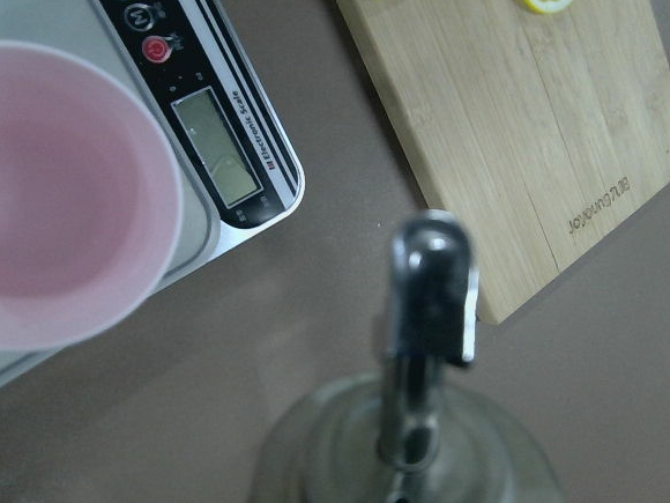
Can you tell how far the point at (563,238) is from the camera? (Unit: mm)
The point at (563,238) sits about 365 mm away.
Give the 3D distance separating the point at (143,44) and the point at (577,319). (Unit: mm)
That's roughly 342 mm.
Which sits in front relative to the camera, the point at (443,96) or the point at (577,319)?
That would be the point at (443,96).
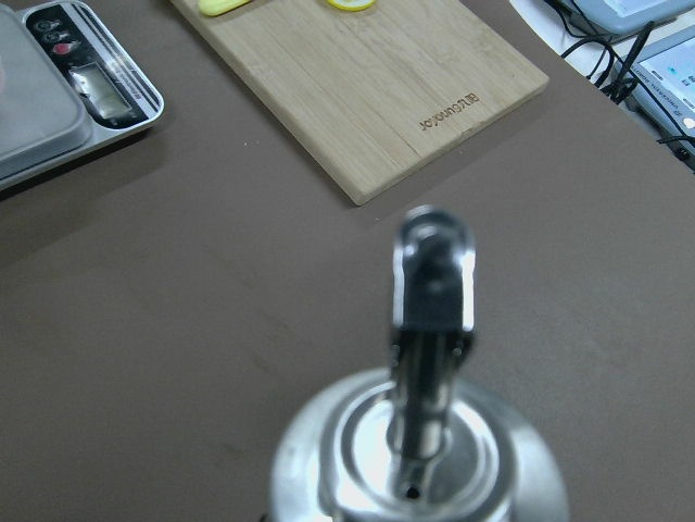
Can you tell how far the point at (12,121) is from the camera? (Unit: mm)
The point at (12,121) sits about 322 mm away.
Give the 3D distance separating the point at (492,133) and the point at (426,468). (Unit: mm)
That's roughly 350 mm.
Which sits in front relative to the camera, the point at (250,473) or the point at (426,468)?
That would be the point at (426,468).
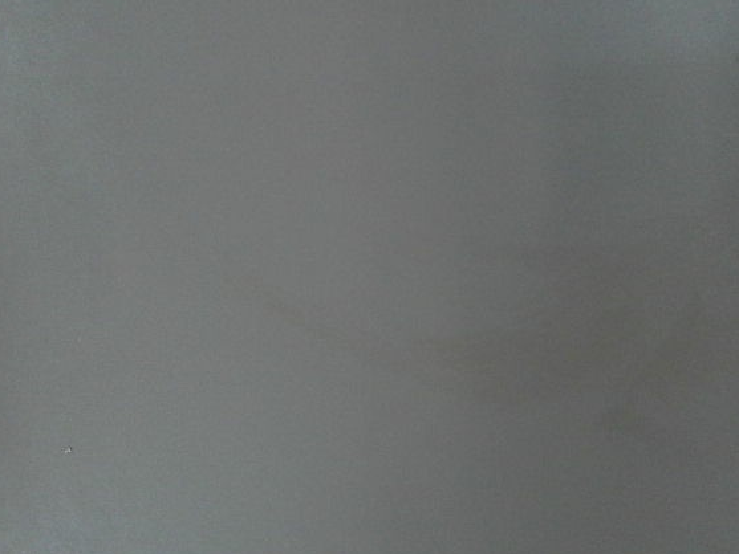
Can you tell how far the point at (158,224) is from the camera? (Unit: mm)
The point at (158,224) sits about 361 mm away.
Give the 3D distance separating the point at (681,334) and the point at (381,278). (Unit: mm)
That's roughly 179 mm.
